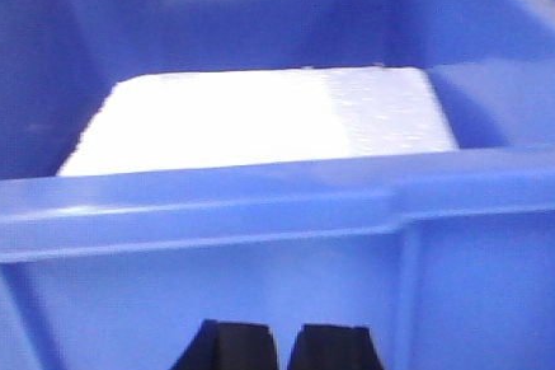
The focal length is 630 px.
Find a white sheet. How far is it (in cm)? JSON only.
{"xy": [267, 116], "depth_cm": 43.3}
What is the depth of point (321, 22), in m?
0.605
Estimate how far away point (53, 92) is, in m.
0.523
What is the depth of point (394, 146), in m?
0.392
